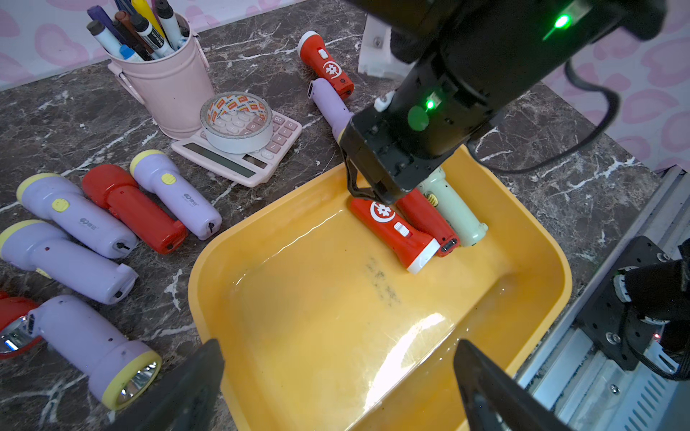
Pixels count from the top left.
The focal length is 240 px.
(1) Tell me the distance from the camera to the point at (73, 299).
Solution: About 24.0 centimeters.
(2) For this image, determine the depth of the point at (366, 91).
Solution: About 43.6 centimeters.
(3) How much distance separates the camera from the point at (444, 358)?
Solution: About 26.8 centimeters.
